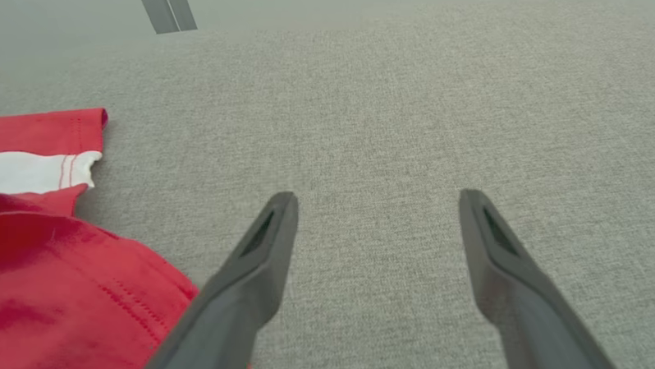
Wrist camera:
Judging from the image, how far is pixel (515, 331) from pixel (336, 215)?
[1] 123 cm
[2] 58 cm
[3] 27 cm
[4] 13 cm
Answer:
[4] 13 cm
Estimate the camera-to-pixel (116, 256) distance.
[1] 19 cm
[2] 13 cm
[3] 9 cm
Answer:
[1] 19 cm
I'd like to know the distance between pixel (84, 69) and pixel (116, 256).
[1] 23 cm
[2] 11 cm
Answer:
[1] 23 cm
